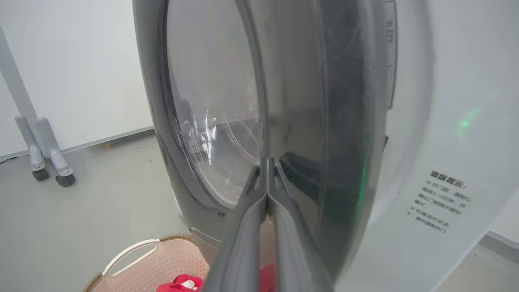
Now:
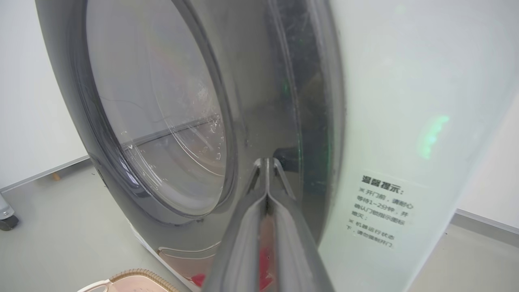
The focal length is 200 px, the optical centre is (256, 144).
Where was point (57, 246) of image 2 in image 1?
[107, 206]
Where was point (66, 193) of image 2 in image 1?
[115, 161]
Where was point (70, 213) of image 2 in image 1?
[118, 179]
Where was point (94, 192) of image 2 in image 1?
[139, 163]
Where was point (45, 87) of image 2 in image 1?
[107, 64]
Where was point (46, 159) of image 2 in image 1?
[101, 129]
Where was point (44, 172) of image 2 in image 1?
[99, 141]
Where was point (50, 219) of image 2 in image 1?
[101, 182]
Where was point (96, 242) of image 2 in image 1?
[140, 207]
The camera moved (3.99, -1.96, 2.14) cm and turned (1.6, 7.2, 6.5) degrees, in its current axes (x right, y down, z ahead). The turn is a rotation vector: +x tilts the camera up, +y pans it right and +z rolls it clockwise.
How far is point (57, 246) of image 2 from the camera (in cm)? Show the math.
Match in image 1: (107, 206)
Lens distortion: too large to triangulate
Estimated depth: about 56.6 cm
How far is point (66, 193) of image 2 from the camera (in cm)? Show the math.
Match in image 1: (115, 161)
Lens distortion: too large to triangulate
Estimated depth: about 76.3 cm
